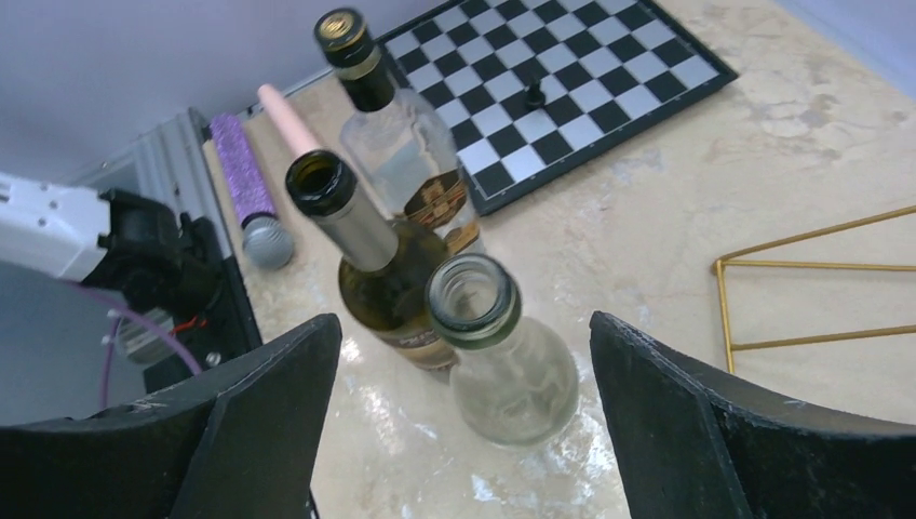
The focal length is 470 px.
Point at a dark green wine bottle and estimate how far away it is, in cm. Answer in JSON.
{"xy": [392, 249], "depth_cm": 24.5}
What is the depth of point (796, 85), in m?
0.498
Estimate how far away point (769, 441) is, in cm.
6.3
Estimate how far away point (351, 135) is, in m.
0.308
